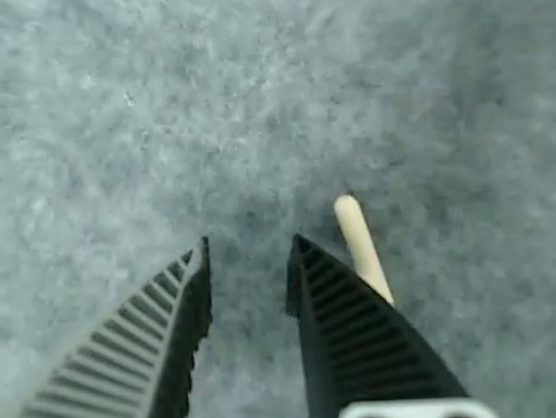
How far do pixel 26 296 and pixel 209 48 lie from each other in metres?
0.071

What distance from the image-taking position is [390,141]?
0.416ft

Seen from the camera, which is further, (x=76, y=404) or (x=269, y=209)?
(x=269, y=209)

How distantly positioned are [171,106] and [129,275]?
4.0 cm

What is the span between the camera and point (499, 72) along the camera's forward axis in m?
0.127

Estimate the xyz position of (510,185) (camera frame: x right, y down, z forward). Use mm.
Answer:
(56, -6, 130)

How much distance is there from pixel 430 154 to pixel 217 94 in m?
0.052

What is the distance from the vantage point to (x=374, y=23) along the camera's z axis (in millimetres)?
123

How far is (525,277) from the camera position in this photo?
133mm

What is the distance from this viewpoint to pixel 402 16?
0.405ft

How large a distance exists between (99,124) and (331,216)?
5.7 centimetres

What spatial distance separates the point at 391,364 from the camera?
88mm

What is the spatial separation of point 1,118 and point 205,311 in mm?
62

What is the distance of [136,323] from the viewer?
99mm

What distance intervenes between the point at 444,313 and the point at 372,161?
0.041 metres

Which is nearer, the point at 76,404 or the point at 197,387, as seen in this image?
the point at 76,404

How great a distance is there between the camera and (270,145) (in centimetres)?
12.5

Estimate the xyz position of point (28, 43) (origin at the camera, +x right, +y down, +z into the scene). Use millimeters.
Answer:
(-55, -36, 117)

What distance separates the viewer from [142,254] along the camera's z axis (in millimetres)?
125

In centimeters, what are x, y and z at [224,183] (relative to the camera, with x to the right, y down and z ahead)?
(-1.2, -0.6, 12.5)

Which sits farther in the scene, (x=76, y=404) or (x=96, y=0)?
(x=96, y=0)
